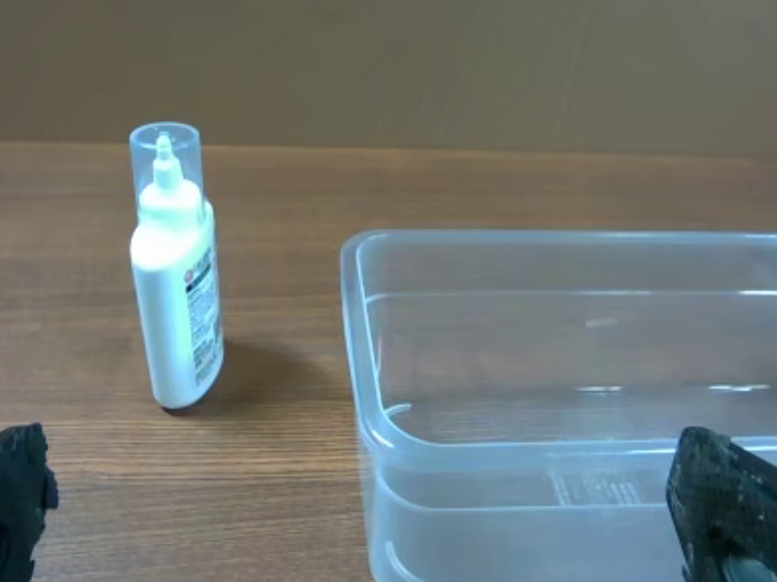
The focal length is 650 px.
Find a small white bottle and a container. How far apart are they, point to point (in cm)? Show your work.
Small white bottle: pixel (174, 238), depth ≈ 28.6 cm
Container: pixel (554, 345), depth ≈ 33.8 cm
Gap across the image ≈ 19.2 cm
Depth gap = 33.8 - 28.6 = 5.2 cm
Straight-line distance = √(gap across the image² + depth gap²) = √(19.2² + 5.2²) = 19.9 cm
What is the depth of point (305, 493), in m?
0.291
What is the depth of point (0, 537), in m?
0.083
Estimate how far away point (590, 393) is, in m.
0.356
